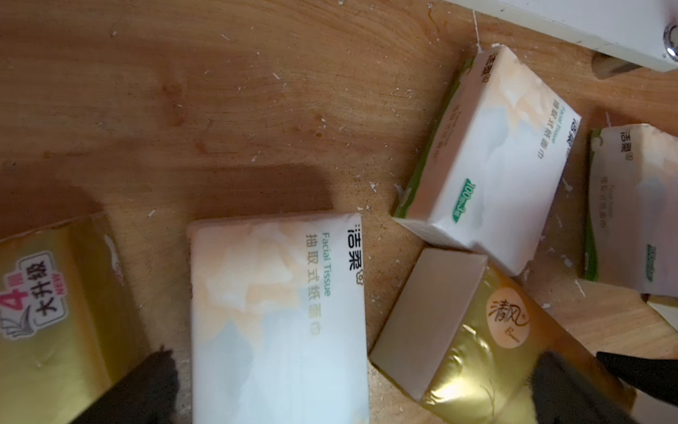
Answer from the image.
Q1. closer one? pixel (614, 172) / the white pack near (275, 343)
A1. white pack near (275, 343)

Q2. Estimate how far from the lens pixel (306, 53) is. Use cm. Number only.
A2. 23.8

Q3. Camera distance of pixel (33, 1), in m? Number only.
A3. 0.185

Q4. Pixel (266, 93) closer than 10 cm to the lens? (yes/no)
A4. no

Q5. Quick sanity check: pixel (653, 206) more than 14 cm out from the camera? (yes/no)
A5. yes

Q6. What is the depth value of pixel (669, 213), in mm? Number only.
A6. 293

